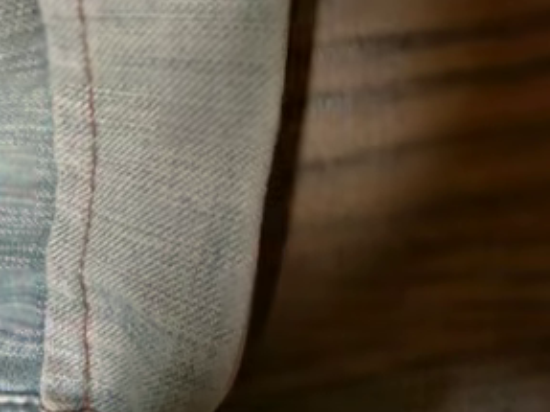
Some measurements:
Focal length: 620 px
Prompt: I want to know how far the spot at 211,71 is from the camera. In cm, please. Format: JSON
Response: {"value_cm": 8.1}

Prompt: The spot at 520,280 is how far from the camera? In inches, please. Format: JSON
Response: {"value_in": 3.3}

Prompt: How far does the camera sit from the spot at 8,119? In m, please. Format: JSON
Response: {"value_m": 0.087}

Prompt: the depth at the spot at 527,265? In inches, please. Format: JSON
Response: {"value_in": 3.3}

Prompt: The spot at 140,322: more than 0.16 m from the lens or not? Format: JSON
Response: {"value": false}

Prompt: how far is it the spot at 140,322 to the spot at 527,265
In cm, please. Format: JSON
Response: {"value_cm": 5.3}

